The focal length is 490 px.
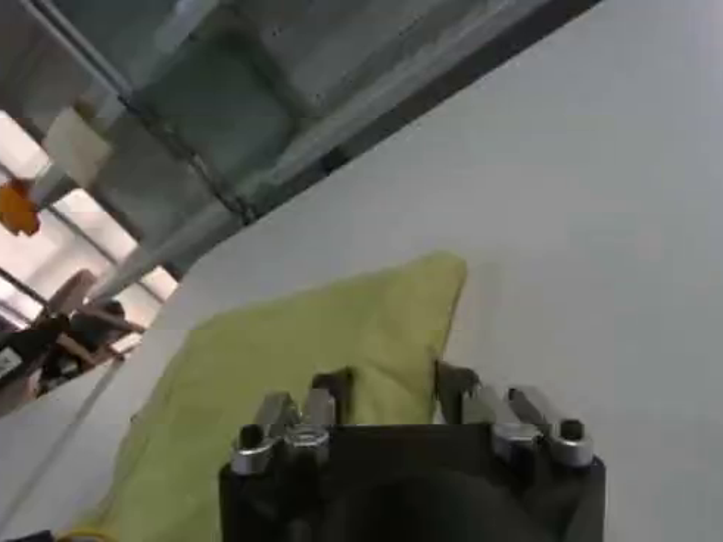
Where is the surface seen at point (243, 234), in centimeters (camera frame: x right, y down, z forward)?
(-15.4, -4.7, 64.8)

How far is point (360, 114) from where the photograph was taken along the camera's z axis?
1.051 m

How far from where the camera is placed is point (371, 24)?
1.272 meters

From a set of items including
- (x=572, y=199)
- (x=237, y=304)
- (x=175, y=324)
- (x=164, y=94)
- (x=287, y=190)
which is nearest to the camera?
(x=572, y=199)

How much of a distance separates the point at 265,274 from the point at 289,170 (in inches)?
30.00

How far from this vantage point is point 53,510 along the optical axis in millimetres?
415

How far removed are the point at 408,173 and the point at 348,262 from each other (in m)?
0.106

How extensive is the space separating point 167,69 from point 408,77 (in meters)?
0.522

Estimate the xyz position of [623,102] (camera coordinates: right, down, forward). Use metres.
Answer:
(0.159, -0.102, 0.288)

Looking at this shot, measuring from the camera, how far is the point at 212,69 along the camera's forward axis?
1176 mm

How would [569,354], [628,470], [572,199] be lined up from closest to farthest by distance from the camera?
[628,470], [569,354], [572,199]

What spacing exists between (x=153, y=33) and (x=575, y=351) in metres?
1.167

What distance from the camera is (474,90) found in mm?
471

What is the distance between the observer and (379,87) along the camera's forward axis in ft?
3.472

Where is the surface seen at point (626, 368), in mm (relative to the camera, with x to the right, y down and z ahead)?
(94, 35, 168)

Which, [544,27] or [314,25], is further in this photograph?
[314,25]

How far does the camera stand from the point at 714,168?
20.5 cm

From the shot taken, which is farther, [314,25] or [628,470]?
[314,25]

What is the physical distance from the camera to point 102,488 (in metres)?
0.384

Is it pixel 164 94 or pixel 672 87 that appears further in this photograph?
pixel 164 94

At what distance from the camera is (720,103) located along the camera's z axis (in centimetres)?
23.1

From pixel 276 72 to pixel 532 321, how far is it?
1.314m

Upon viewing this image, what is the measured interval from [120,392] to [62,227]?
2.125 metres
